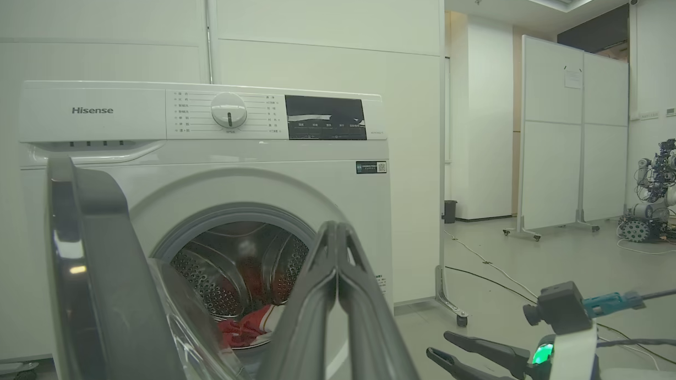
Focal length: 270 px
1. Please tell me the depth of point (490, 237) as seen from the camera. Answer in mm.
About 2544 mm.
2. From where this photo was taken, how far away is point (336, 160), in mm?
About 400 mm.
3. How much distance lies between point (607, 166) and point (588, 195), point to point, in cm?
About 36.8 cm.
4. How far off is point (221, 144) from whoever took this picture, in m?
About 0.346 m.
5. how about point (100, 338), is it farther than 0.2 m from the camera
No.
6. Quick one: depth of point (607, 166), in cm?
About 256.7 cm.
